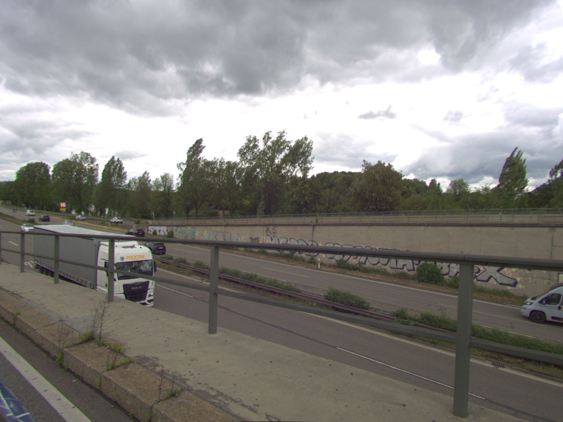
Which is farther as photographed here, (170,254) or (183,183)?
(183,183)

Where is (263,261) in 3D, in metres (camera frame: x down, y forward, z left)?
(5.95, 42.36, 2.24)

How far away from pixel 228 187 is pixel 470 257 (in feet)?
160

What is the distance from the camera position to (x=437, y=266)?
105 feet

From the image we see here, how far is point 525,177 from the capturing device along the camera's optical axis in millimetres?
41179

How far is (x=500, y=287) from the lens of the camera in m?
29.0

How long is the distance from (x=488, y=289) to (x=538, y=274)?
11.9 feet

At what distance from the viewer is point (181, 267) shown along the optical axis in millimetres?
33237

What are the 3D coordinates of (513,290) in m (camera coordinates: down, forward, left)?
(6.15, 28.49, -18.43)

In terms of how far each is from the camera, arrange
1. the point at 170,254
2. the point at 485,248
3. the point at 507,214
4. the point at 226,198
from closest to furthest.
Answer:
the point at 485,248 → the point at 507,214 → the point at 170,254 → the point at 226,198

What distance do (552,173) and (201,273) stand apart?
35.7 metres

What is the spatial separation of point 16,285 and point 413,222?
38.7 metres

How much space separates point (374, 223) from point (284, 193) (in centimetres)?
3000

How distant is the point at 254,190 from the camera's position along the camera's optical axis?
64953 millimetres

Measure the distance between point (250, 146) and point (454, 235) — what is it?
143 feet

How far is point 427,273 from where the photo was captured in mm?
31904

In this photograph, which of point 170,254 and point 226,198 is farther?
point 226,198

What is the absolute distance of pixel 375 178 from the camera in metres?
45.7

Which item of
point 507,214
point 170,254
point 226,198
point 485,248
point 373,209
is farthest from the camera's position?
point 226,198

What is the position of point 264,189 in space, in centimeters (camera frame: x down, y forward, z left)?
(-388, 6419, 309)

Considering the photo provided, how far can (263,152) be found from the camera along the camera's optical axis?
74850 mm

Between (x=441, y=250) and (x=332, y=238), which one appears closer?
(x=441, y=250)

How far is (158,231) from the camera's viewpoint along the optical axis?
64975mm
